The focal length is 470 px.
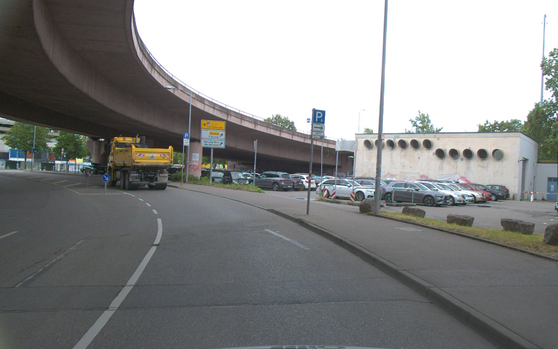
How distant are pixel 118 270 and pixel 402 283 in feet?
14.1

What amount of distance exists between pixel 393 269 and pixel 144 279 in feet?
12.1

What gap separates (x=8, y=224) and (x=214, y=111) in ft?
125

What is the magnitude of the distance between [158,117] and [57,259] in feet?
134

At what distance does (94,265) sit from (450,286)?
18.0ft

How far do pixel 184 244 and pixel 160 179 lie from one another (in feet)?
66.7

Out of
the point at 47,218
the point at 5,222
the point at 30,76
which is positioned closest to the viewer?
the point at 5,222

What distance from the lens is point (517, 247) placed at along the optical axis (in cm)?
889

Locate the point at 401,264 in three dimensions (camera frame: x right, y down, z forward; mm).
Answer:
(1808, 1354, 7210)

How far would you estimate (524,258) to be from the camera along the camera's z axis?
7.96m

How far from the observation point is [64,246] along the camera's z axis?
382 inches

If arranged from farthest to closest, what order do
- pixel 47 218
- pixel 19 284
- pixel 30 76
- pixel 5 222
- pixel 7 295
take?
1. pixel 30 76
2. pixel 47 218
3. pixel 5 222
4. pixel 19 284
5. pixel 7 295

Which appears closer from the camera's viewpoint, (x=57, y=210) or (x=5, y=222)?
(x=5, y=222)

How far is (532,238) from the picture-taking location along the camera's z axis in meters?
9.97

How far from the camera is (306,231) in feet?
39.7

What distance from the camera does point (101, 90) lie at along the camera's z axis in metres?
36.5

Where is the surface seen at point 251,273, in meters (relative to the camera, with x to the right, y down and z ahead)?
(-0.49, 1.50, 7.23)

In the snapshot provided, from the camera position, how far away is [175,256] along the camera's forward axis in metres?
8.53

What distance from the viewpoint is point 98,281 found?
21.5 ft

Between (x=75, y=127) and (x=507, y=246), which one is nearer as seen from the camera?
(x=507, y=246)

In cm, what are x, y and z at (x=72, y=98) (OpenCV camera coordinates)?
(-1560, -516, 3469)

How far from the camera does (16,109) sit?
4915 centimetres

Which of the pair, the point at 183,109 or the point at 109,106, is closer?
the point at 109,106
